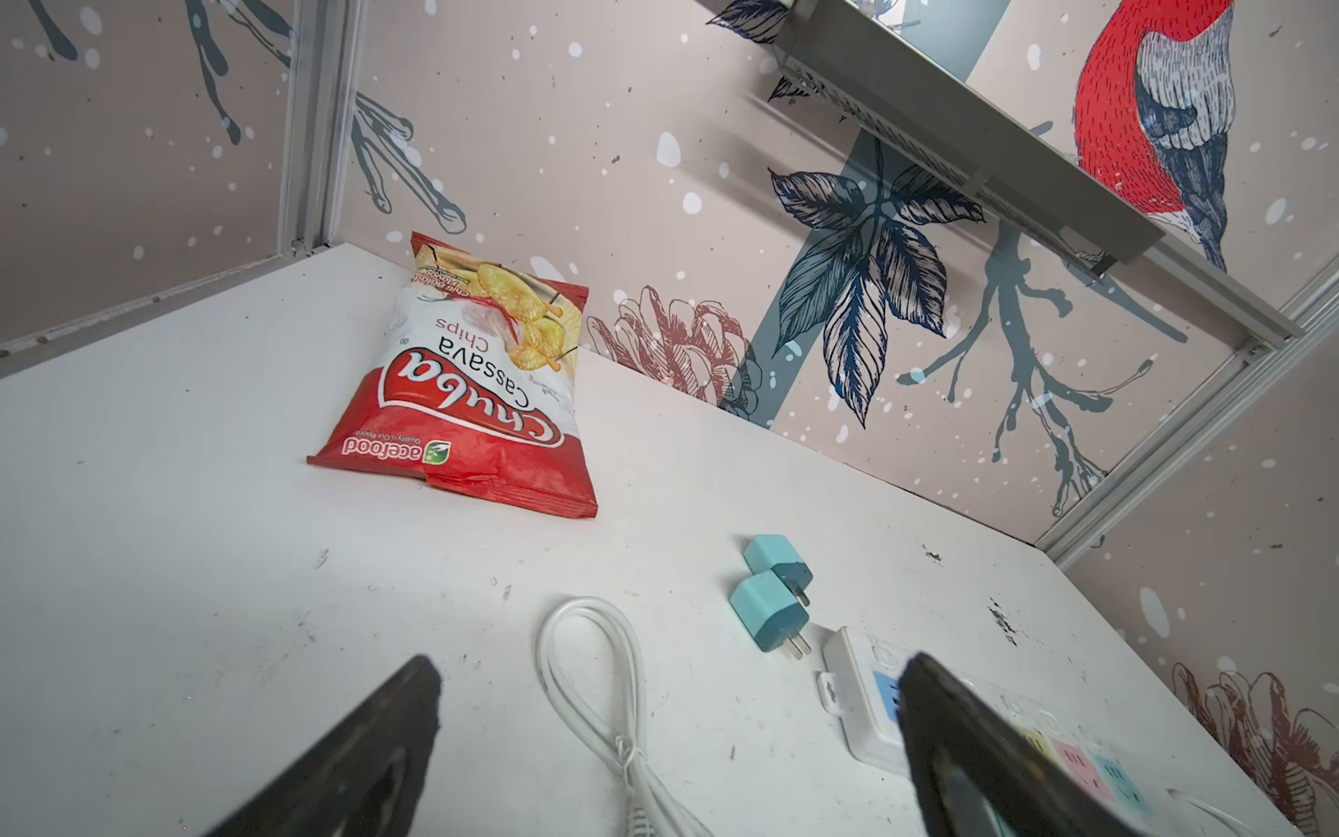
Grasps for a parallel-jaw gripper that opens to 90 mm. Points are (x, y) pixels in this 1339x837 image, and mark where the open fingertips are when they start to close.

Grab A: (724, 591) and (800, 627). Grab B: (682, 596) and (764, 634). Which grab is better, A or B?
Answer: A

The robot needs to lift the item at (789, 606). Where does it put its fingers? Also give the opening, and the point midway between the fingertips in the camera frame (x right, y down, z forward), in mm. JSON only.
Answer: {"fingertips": [[737, 557], [809, 661]], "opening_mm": 90, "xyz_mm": [83, 147, 373]}

